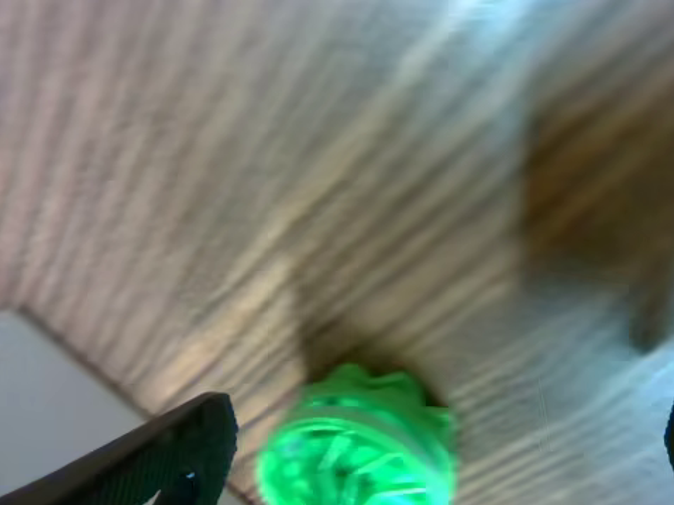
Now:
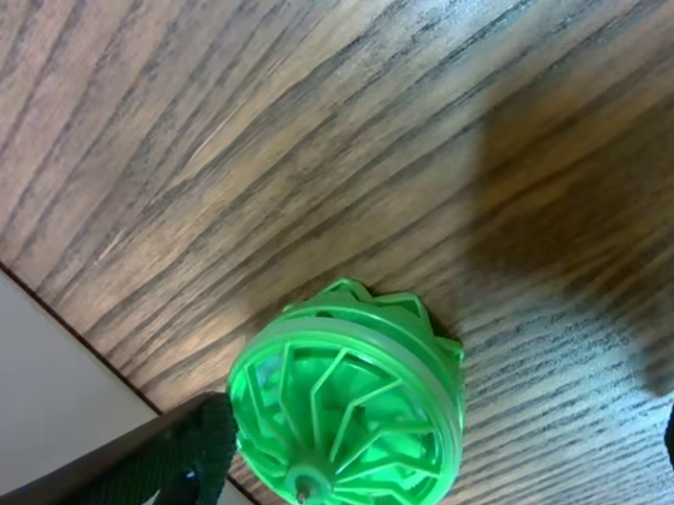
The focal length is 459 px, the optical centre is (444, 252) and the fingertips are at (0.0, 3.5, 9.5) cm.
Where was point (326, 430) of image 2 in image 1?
[336, 494]
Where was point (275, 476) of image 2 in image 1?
out of view
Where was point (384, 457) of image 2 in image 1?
out of view
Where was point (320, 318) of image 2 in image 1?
[330, 404]
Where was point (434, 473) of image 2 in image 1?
out of view
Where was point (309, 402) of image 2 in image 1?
[323, 474]
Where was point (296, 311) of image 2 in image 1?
[313, 398]
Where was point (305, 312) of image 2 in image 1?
[319, 398]
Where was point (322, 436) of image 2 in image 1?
[334, 498]
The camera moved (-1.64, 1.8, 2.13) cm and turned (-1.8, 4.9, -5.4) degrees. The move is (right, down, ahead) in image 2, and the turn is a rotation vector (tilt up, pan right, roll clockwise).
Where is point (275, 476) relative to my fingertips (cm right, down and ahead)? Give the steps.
Same point in image 1: out of view, so can't triangulate
Depth by eye: about 9.5 cm
Right of the camera = (x - centre x) * depth / focal length = (275 - 444) * 9.5 / 459 = -3.5 cm
Down from the camera = (y - centre y) * depth / focal length = (476 - 252) * 9.5 / 459 = 4.6 cm
From the fingertips = (right, down, depth) - fingertips = (-3.5, 4.6, 9.5) - (0.0, 3.5, 9.5) = (-3.5, 1.1, 0.0) cm
Between the fingers? maybe
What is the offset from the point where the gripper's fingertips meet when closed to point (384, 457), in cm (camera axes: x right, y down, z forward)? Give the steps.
Same point in image 1: out of view, so can't triangulate
Depth by eye: about 8.8 cm
Right of the camera = (x - centre x) * depth / focal length = (384 - 444) * 8.8 / 459 = -1.2 cm
Down from the camera = (y - centre y) * depth / focal length = (457 - 252) * 8.8 / 459 = 3.9 cm
From the fingertips = (right, down, depth) - fingertips = (-1.2, 3.9, 8.8) - (0.0, 3.5, 9.5) = (-1.2, 0.4, -0.7) cm
Between the fingers? yes
